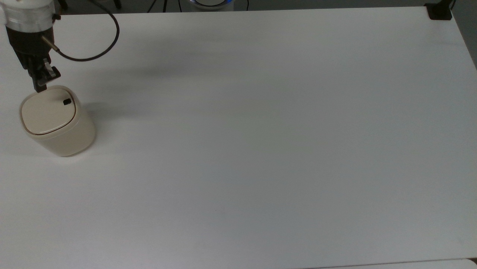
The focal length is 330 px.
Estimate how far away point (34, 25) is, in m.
0.56
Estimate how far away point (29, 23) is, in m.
0.56
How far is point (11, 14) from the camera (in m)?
0.54
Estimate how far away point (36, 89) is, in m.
0.71
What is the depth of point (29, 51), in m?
0.60
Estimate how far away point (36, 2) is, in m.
0.54
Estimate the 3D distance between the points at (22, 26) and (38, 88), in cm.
18.7
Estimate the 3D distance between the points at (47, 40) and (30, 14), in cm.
7.1
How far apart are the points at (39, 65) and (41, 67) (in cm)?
0.6
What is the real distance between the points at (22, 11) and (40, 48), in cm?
8.5
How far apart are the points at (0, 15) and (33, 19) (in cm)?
4.9
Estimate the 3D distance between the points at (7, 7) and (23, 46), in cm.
8.2
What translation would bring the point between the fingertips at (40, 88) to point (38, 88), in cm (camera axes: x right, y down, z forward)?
0.4, 0.2, -1.4
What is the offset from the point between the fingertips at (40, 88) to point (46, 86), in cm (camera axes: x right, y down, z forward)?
1.8, -0.2, -1.1
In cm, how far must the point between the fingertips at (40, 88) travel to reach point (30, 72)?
5.1
